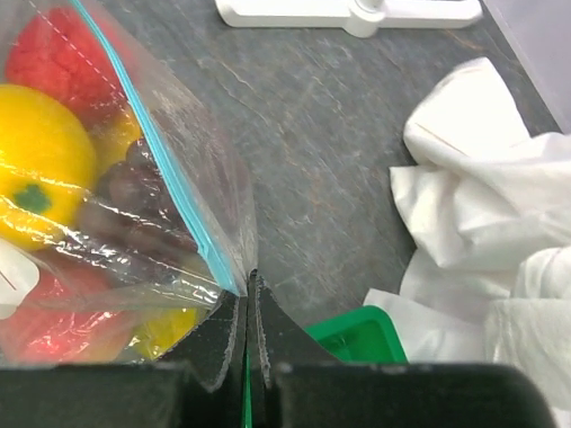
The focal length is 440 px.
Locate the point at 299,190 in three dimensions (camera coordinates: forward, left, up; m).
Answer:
(0.434, -0.013, 0.022)

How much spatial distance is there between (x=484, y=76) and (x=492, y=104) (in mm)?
36

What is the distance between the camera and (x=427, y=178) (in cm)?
43.6

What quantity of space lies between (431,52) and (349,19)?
0.128m

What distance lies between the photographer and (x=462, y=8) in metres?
0.598

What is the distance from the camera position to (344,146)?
0.474 metres

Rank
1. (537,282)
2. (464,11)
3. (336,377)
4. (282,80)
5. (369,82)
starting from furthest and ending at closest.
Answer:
(464,11) → (369,82) → (282,80) → (537,282) → (336,377)

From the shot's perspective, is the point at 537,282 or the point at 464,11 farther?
the point at 464,11

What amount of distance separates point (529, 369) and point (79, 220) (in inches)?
8.11

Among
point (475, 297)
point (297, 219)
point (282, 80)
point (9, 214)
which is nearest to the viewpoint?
point (9, 214)

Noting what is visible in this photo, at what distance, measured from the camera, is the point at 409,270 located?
442 millimetres

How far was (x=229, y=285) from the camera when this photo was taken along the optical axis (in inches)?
4.90

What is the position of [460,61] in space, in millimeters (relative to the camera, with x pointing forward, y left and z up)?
(595, -228, 200)

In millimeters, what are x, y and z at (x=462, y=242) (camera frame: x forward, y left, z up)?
(355, -139, -23)

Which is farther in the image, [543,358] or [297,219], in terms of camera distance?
[297,219]

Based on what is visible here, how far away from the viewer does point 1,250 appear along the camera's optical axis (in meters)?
0.172

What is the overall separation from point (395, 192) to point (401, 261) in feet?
0.233

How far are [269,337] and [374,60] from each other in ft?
1.659

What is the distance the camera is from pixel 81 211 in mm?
191

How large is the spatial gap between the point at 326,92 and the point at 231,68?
10.8 centimetres

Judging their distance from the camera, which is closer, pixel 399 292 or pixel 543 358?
pixel 543 358

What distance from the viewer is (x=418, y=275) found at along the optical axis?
0.437m

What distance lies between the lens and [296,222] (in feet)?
1.382
